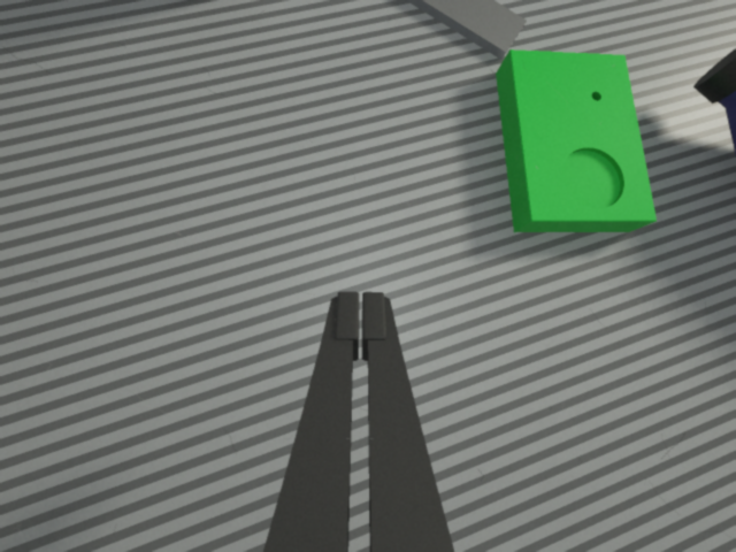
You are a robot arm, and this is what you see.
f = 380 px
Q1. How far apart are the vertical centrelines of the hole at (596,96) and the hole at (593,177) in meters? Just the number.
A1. 0.047

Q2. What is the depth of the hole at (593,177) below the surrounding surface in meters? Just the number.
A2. 0.003

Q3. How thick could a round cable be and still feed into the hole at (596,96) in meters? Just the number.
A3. 0.006

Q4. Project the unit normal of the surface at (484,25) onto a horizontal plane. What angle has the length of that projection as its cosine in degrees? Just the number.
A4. 90

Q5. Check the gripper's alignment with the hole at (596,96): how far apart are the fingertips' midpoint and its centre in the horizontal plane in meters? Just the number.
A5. 0.172

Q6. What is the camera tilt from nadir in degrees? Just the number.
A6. 12

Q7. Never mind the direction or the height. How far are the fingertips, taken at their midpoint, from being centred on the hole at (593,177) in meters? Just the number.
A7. 0.139

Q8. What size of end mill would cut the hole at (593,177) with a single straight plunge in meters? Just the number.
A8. 0.033

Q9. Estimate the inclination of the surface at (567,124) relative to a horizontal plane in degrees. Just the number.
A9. 0

